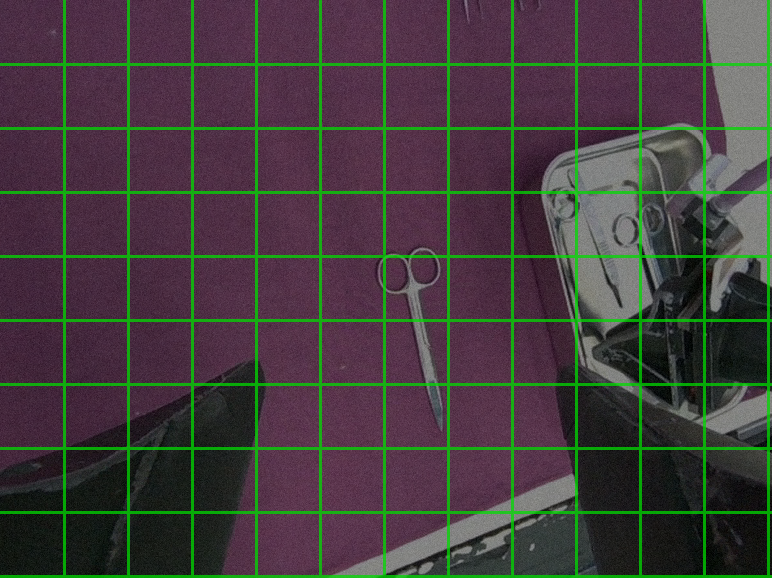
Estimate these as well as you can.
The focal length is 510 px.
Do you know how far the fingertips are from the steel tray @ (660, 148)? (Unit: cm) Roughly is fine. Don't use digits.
Thirty-eight centimetres.

